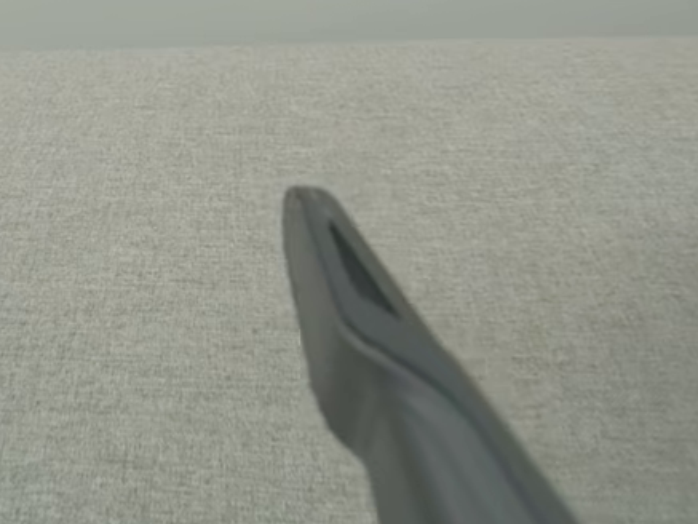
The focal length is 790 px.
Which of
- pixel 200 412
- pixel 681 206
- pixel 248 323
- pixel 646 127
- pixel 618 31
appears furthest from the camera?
pixel 618 31

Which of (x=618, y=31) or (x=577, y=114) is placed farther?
(x=618, y=31)

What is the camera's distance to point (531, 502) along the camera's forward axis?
0.237ft

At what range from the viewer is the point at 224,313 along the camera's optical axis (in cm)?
25.4

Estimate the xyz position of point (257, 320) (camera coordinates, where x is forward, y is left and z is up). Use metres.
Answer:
(0.253, 0.028, -0.018)

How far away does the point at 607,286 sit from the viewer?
0.915 ft

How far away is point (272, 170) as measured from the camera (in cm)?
31.3

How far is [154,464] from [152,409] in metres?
0.017

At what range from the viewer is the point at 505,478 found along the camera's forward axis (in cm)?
7.3

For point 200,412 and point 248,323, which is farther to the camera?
point 248,323

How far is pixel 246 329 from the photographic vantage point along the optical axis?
25.0 centimetres

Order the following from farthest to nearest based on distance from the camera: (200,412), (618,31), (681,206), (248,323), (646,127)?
(618,31), (646,127), (681,206), (248,323), (200,412)

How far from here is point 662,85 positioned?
0.392 metres

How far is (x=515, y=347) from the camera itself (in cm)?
25.6

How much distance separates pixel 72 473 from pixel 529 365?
0.133 meters

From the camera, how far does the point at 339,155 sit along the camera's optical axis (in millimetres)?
324

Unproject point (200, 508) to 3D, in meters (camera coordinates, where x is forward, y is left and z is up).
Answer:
(0.206, 0.037, -0.063)

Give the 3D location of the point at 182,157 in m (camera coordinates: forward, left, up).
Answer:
(0.317, 0.066, 0.042)

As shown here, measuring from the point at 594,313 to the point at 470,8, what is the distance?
461 millimetres

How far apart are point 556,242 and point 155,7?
46.3 cm

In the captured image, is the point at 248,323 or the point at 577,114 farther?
the point at 577,114

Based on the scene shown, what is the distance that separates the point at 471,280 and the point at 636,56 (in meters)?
0.205

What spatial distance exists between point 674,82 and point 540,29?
314 mm
